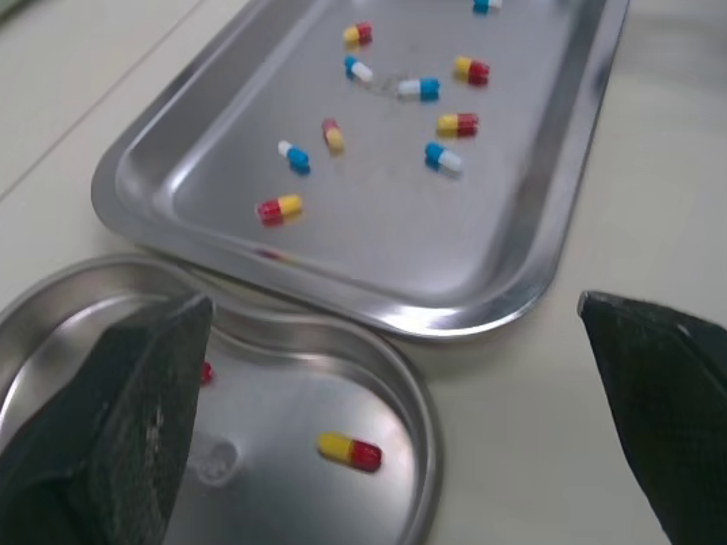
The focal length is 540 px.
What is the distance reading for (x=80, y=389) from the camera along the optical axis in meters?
0.063

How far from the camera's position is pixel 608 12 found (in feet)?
0.937

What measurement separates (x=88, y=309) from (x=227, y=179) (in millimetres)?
92

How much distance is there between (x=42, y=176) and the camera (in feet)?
0.901

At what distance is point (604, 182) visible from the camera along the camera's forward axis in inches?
9.45

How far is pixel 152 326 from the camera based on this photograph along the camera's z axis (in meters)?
0.076

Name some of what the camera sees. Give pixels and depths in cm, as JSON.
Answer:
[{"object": "red-yellow capsule", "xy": [349, 450], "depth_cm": 17.4}]

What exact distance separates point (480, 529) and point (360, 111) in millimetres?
209

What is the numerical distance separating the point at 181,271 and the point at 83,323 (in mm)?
44

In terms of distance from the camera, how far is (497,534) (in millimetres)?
160

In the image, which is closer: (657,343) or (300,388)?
(657,343)

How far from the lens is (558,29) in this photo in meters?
0.313

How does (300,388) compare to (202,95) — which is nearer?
(300,388)

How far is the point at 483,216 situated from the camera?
0.780 ft

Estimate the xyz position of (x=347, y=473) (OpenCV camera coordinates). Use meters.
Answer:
(-0.005, 0.064, 0.171)

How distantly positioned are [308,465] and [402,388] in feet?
0.129

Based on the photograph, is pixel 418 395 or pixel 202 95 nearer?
pixel 418 395

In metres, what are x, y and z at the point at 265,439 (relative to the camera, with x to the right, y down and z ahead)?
(-0.033, 0.056, 0.180)
